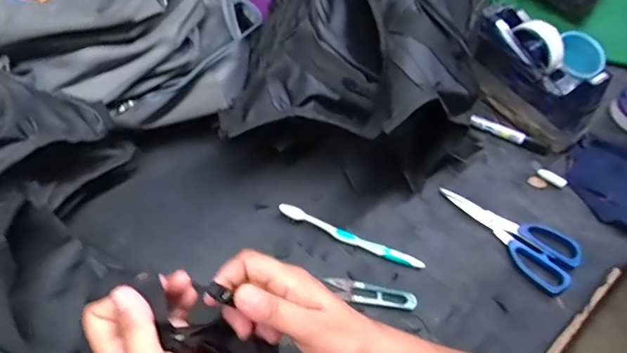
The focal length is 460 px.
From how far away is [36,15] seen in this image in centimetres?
50.4

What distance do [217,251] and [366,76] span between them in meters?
0.263

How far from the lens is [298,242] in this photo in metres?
0.545

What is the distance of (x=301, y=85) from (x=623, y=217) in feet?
1.487

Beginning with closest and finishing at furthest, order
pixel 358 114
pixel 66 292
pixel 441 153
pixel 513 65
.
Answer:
pixel 66 292, pixel 358 114, pixel 441 153, pixel 513 65

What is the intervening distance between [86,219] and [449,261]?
16.96 inches

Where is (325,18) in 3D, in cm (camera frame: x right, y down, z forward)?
(1.3, -17.8, 51.9)

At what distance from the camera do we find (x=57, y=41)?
1.770 ft

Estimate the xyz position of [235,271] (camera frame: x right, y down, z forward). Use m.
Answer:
(-0.055, 0.068, 0.327)

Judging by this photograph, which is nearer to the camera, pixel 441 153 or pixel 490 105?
pixel 441 153

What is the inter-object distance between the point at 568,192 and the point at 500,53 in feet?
0.705

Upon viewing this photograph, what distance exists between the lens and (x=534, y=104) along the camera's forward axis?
25.41 inches

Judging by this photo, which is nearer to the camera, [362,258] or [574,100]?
[362,258]

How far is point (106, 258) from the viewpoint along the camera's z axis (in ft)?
1.459

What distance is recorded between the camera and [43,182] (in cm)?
48.7

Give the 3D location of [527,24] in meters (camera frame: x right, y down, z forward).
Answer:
(0.295, -0.210, 0.634)

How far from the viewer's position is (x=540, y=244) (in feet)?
1.847

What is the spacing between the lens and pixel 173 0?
0.616m

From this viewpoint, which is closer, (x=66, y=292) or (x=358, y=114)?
(x=66, y=292)

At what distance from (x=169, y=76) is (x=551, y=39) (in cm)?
51.1

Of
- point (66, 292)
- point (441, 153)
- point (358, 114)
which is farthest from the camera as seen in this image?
point (441, 153)

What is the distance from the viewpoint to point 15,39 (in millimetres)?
512

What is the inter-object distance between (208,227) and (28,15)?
0.305 meters
